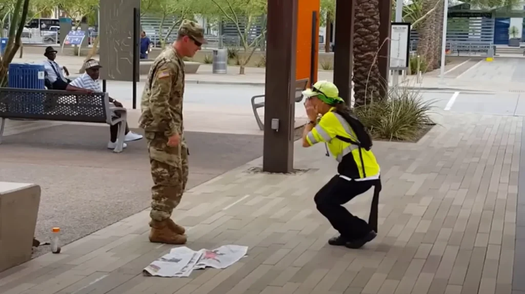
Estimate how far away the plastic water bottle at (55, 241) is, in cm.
636.7
